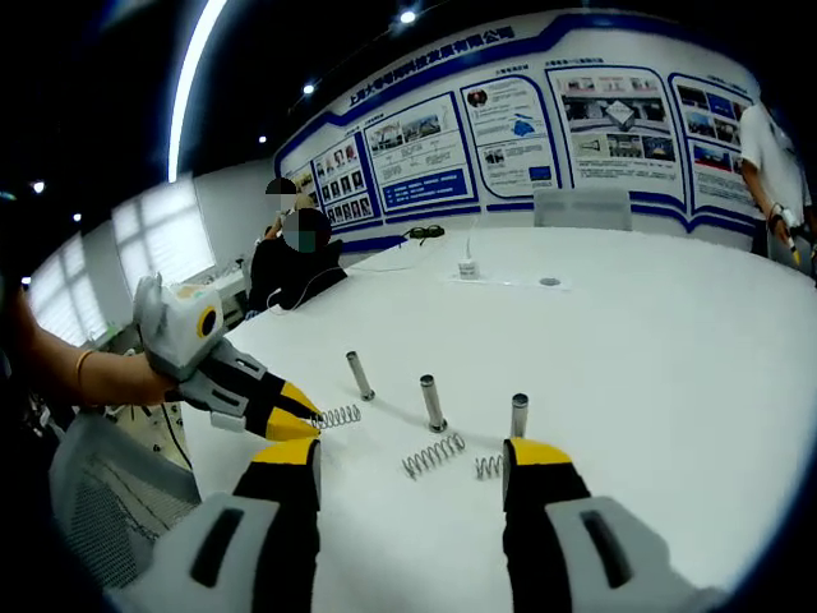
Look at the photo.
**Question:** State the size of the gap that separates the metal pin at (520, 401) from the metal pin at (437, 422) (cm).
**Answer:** 6

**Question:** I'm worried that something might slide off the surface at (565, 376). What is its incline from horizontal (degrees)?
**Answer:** 0

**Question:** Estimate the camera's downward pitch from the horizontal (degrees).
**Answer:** 22

